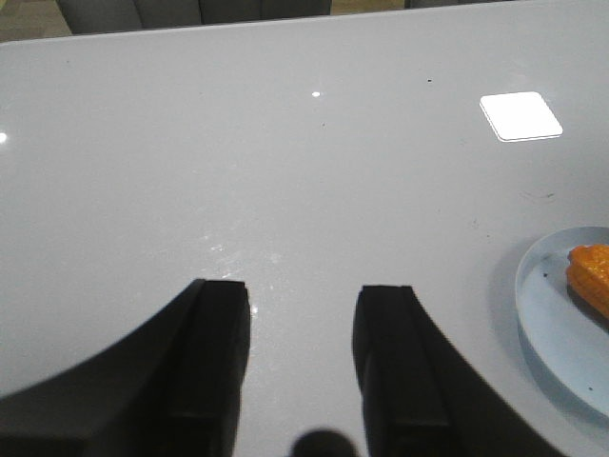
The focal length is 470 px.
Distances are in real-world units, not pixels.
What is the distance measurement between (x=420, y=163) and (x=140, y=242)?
0.310m

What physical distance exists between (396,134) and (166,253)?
0.295 m

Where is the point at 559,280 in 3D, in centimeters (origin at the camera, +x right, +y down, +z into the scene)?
(23.0, 6.6, 42.5)

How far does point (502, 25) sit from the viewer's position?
2.331 feet

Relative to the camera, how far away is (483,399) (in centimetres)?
7.7

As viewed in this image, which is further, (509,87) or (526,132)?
(509,87)

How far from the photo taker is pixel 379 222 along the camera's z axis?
1.552 ft

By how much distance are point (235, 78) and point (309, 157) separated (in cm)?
18.4

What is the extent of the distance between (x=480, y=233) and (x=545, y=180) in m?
0.112

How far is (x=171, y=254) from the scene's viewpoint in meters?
0.452

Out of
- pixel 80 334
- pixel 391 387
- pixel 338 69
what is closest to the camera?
pixel 391 387

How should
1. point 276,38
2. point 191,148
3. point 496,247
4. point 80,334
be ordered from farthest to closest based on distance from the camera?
point 276,38 > point 191,148 > point 496,247 > point 80,334

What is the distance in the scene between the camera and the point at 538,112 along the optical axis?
57.8 centimetres

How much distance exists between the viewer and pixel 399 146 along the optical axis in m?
0.544

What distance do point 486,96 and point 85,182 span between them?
49.4cm

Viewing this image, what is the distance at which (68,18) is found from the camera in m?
0.817

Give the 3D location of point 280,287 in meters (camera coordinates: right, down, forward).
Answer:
(-0.023, 0.073, 0.427)

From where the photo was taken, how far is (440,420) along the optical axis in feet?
0.241

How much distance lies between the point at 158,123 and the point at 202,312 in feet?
1.695

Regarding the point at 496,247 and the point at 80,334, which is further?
the point at 496,247

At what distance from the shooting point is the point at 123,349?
0.083 metres

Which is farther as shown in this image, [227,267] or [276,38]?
[276,38]

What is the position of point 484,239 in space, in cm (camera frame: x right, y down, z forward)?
(17.5, 3.1, 45.7)
